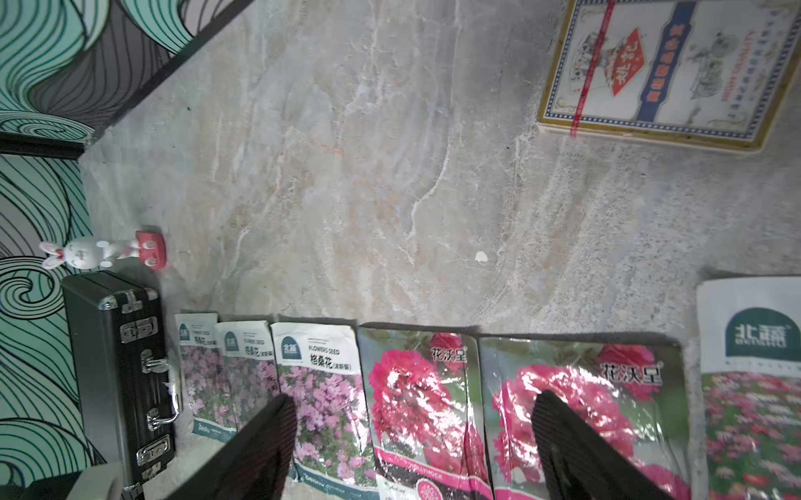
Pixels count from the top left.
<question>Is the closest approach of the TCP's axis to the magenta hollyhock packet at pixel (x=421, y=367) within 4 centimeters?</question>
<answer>No.</answer>
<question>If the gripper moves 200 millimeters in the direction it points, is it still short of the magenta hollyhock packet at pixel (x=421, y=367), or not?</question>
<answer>No.</answer>
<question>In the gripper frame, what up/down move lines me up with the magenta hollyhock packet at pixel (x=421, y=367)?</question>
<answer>Down: 8.8 centimeters.</answer>
